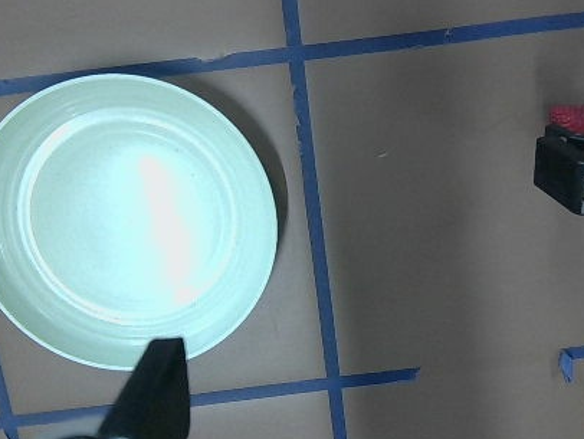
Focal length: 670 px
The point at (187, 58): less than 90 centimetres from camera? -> yes
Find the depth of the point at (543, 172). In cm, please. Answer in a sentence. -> The point at (543, 172) has a depth from the camera of 35.7 centimetres.
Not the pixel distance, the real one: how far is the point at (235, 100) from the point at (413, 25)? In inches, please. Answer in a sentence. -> The actual distance between the point at (235, 100) and the point at (413, 25) is close to 4.9 inches.
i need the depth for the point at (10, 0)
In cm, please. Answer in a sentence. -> The camera sees the point at (10, 0) at a depth of 43.0 centimetres.
